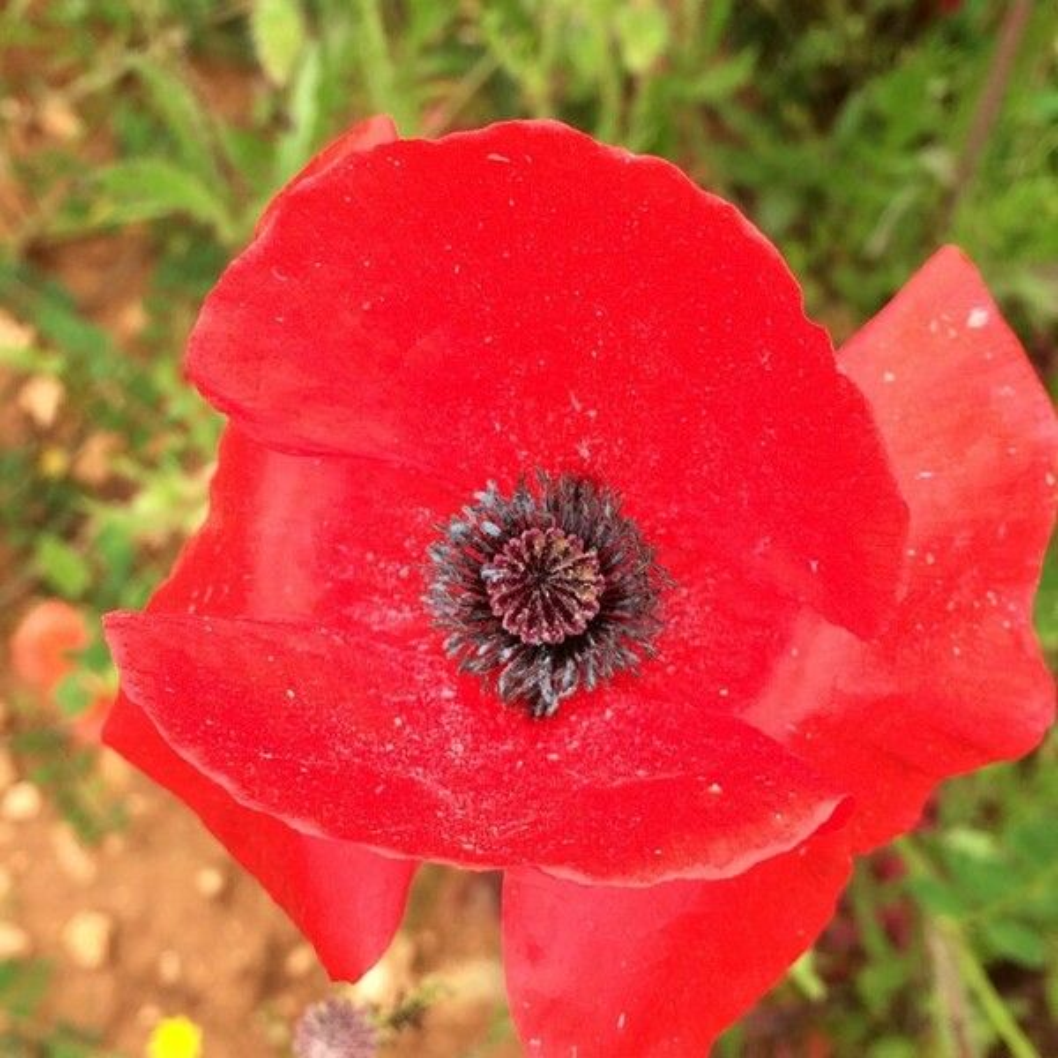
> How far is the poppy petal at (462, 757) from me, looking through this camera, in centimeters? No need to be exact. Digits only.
18
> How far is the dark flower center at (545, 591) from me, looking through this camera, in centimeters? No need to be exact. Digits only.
19
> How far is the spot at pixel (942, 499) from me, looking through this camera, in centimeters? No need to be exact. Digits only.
17
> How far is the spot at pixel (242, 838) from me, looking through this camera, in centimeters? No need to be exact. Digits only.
18
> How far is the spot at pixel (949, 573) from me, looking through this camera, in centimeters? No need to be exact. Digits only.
17
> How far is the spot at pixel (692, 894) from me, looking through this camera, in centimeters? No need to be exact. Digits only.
17
